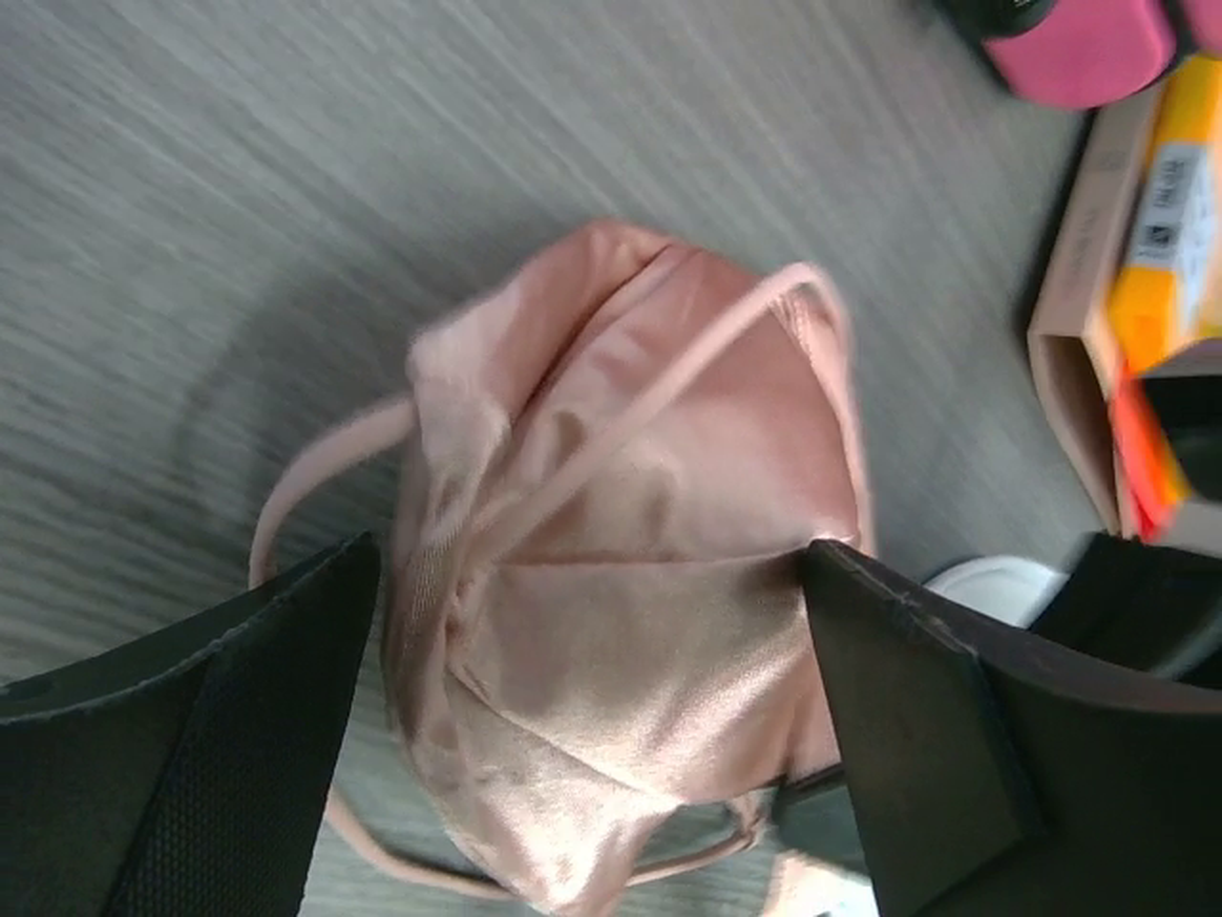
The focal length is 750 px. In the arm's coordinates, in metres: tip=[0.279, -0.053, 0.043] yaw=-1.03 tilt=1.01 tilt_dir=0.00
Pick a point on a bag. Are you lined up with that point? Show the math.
Bag: pixel (631, 438)
Going straight down, the gripper lands at: (596, 554)
Gap right in the picture ~ -0.003 m
Gap up in the picture ~ 0.024 m
Picture right, in the arm's axes = (cos(yaw), sin(yaw)) = (cos(-1.03), sin(-1.03)) = (0.515, -0.857)
Picture up, in the arm's axes = (-sin(yaw), cos(yaw)) = (0.857, 0.515)
Move = gap right * picture right + gap up * picture up = -0.003 * (0.515, -0.857) + 0.024 * (0.857, 0.515) = (0.019, 0.015) m
Target = tip + move = (0.279, -0.053) + (0.019, 0.015) = (0.298, -0.038) m
Distance to move = sqrt(0.019**2 + 0.015**2) = 0.024 m
Lined up (within 0.02 m)? 0.024 >= 0.02, so no
